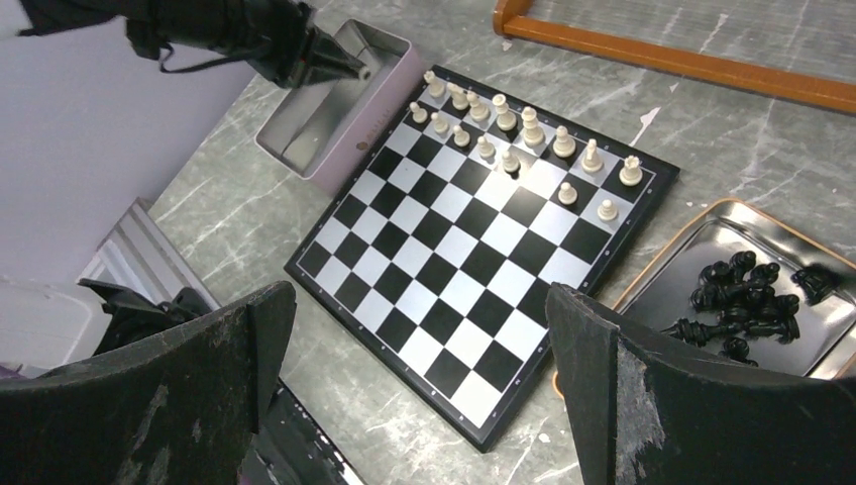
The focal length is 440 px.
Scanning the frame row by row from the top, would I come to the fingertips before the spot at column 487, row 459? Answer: Yes
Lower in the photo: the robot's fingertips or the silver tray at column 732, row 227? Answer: The robot's fingertips
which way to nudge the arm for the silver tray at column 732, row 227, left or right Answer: Right
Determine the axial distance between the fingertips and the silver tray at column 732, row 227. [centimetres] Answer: 14.7 centimetres
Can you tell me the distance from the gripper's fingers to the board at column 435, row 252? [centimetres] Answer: 26.6 centimetres
